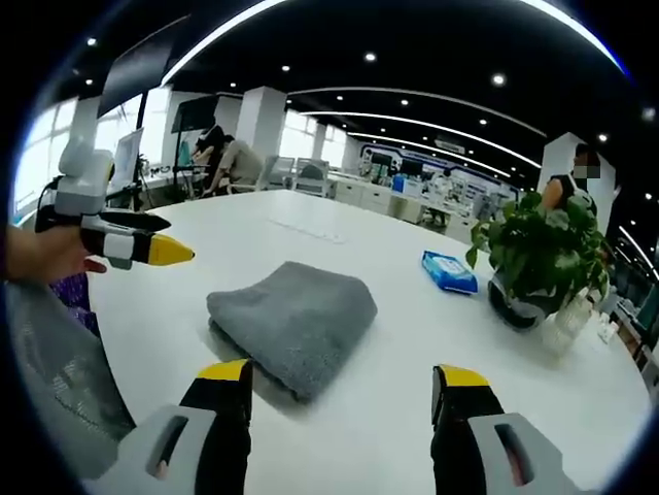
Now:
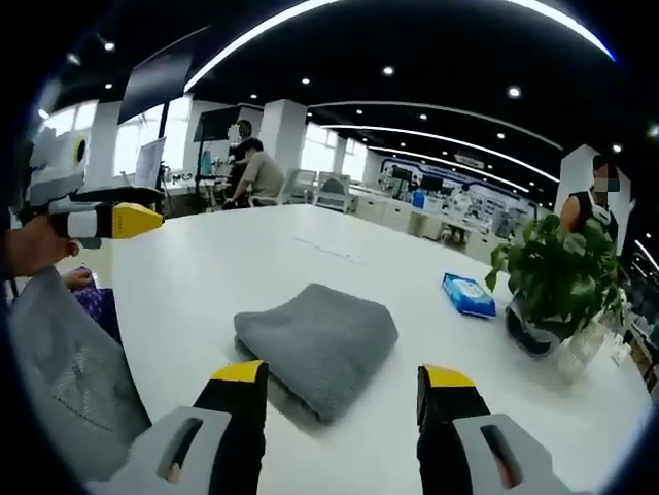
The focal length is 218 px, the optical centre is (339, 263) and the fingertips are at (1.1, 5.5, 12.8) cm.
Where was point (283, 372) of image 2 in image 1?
[257, 350]
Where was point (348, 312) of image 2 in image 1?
[325, 288]
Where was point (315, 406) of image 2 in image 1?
[292, 384]
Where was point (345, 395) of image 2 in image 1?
[323, 372]
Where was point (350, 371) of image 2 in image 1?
[328, 347]
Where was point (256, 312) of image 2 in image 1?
[230, 291]
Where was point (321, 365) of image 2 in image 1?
[298, 342]
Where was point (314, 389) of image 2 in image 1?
[291, 367]
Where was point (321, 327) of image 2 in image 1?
[297, 303]
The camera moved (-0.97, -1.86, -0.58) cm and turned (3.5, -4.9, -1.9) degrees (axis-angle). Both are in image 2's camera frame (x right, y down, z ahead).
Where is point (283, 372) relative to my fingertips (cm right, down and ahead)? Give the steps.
Match in image 1: (257, 350)
Lens distortion: too large to triangulate
Estimated depth ~ 20.7 cm
Right of the camera ~ -6.0 cm
Down from the camera ~ 11.7 cm
Offset = (right, down, depth) - fingertips = (-6.0, 11.7, 20.7) - (1.1, 5.5, 12.8) = (-7.1, 6.2, 7.9) cm
Between the fingers? no
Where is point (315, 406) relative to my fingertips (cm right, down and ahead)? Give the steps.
Match in image 1: (292, 384)
Lens distortion: too large to triangulate
Estimated depth ~ 18.3 cm
Right of the camera ~ -2.4 cm
Down from the camera ~ 14.3 cm
Offset = (right, down, depth) - fingertips = (-2.4, 14.3, 18.3) - (1.1, 5.5, 12.8) = (-3.5, 8.8, 5.5) cm
Between the fingers? no
